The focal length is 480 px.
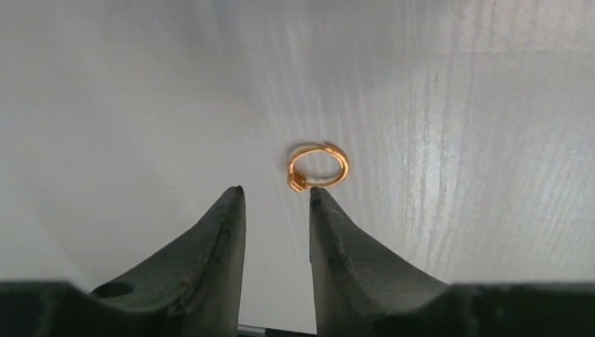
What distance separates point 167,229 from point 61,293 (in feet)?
0.72

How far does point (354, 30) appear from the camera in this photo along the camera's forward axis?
139 millimetres

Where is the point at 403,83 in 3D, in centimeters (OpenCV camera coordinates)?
(3.3, -2.7, 15.0)

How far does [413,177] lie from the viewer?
0.18 meters

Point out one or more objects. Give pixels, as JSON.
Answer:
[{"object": "thin gold ring", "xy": [319, 168]}]

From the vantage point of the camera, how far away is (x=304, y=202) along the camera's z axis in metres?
0.21

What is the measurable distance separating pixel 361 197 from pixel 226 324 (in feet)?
0.35

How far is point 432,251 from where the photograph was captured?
214 millimetres

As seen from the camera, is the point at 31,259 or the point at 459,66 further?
the point at 31,259

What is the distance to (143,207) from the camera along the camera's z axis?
0.23 metres

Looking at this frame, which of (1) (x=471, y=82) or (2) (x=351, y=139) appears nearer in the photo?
(1) (x=471, y=82)

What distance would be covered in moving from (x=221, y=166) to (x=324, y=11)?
87 millimetres

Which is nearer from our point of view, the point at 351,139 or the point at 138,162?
the point at 351,139

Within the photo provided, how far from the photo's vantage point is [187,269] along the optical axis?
0.273 ft

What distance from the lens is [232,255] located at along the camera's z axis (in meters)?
0.11

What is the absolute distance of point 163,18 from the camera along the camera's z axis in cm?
14.9

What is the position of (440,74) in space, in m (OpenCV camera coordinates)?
(0.044, -0.029, 0.145)

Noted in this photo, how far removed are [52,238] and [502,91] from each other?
257 mm
